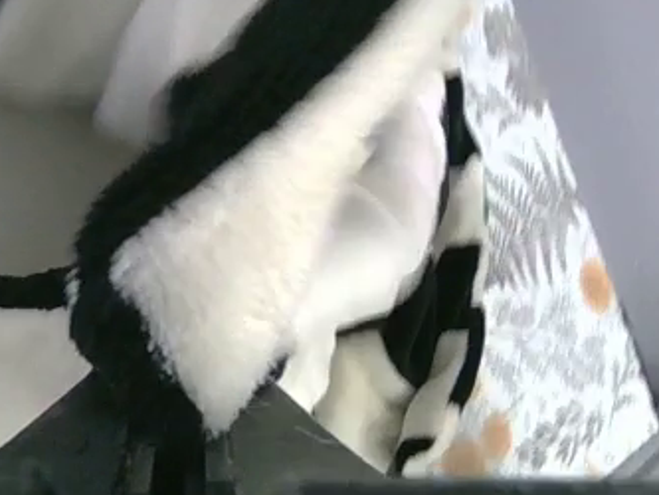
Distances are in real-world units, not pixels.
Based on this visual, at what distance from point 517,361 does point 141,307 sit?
1.738ft

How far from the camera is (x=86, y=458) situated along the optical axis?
7.9 centimetres

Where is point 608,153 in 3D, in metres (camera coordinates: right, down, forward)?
(0.227, -0.078, 0.742)

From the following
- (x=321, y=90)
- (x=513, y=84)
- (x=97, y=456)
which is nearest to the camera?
(x=97, y=456)

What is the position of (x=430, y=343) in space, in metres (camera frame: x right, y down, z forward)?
(0.052, 0.051, 0.466)

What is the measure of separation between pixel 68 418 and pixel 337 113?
0.05m

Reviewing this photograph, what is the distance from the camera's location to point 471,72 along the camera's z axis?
2.085ft

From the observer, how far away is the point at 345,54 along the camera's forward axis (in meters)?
0.11

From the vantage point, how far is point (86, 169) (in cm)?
21.3

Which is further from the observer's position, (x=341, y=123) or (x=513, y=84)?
(x=513, y=84)

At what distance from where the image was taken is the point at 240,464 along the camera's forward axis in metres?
0.08

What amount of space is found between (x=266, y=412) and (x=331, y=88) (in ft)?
0.14

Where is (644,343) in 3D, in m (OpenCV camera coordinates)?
(0.267, 0.082, 0.784)

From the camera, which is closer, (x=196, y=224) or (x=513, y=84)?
(x=196, y=224)

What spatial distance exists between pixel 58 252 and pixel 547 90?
55.8 cm

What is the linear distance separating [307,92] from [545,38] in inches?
25.65

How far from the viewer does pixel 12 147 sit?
0.658 ft

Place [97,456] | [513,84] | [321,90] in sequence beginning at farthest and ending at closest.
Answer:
1. [513,84]
2. [321,90]
3. [97,456]

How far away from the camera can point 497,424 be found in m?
0.57

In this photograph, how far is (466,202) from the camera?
1.596 ft

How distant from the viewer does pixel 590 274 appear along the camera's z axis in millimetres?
682

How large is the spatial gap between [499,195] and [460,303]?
0.17 meters

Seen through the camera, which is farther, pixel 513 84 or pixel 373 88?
pixel 513 84
